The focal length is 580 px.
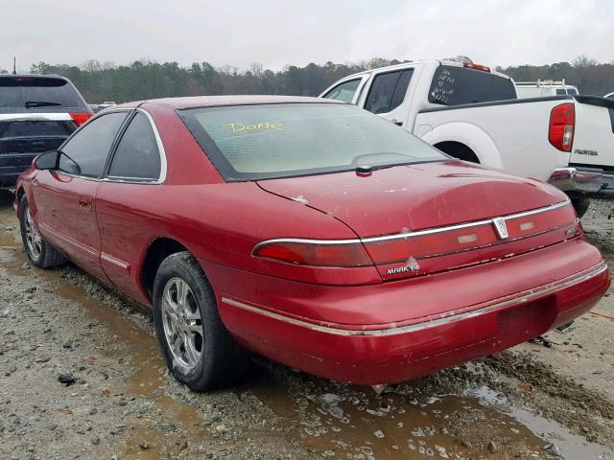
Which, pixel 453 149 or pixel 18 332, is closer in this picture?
pixel 18 332

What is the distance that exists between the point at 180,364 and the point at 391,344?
140cm

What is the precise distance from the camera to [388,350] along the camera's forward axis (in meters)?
2.07

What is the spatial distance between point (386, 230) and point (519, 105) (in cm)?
369

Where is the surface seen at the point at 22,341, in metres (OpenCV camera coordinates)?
(-1.79, 0.70, 3.68)

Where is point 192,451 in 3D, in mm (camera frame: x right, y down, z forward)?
(-486, 941, 2473)

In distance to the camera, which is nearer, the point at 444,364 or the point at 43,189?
the point at 444,364

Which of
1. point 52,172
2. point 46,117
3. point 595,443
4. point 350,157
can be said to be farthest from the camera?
point 46,117

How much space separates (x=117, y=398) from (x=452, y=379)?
172 centimetres

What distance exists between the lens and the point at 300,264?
86.7 inches

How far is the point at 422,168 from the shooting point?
294 cm

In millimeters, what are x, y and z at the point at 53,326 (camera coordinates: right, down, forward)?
(-1711, 650, 3936)

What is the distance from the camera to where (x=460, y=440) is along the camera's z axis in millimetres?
2508

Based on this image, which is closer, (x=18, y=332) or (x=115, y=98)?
(x=18, y=332)

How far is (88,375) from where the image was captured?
3.21 m

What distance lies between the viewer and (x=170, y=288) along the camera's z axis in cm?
308

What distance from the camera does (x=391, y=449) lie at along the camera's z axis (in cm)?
246

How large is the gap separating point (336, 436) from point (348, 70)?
3294 cm

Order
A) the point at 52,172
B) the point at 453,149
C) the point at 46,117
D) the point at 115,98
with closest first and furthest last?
the point at 52,172 < the point at 453,149 < the point at 46,117 < the point at 115,98

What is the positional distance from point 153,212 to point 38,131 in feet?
18.6

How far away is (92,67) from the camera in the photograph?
55.3 m

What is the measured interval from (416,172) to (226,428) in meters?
1.49

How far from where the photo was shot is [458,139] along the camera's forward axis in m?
5.89
